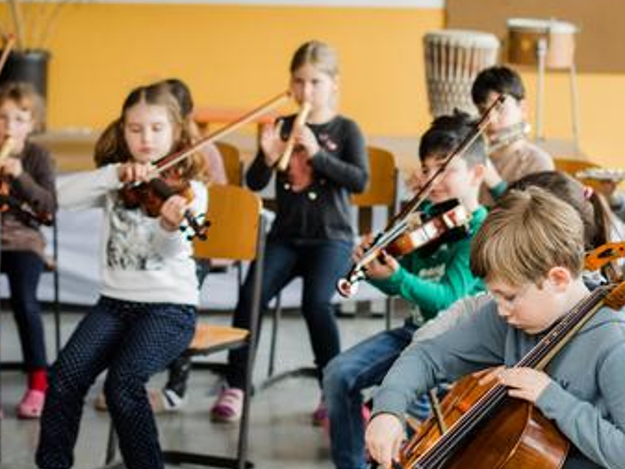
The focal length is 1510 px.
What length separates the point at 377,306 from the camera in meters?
6.08

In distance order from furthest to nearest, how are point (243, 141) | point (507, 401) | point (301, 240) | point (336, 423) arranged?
point (243, 141), point (301, 240), point (336, 423), point (507, 401)

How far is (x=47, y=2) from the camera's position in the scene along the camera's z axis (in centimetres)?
775

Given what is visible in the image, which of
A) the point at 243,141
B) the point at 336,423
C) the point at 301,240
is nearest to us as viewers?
the point at 336,423

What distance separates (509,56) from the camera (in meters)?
6.80

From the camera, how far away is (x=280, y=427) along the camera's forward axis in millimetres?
4377

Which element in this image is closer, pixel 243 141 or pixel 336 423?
pixel 336 423

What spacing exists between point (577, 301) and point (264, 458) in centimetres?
182

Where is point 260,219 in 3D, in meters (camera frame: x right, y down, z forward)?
(-0.13, -0.04, 3.81)

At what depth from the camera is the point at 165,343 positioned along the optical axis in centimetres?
353

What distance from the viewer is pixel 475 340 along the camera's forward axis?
8.41ft

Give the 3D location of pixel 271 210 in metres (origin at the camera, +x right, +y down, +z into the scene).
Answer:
(-0.13, -0.08, 4.77)

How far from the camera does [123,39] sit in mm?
7769

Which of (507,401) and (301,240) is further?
(301,240)

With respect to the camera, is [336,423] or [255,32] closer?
[336,423]

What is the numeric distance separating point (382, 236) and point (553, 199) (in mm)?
975

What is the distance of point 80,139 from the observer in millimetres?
7055

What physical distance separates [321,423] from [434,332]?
62.2 inches

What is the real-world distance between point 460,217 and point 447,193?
0.12 m

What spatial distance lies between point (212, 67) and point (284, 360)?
293 cm

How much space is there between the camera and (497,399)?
7.38 feet

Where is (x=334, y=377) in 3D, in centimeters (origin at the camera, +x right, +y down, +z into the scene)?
(5, 32, 344)

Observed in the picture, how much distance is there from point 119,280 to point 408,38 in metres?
4.37
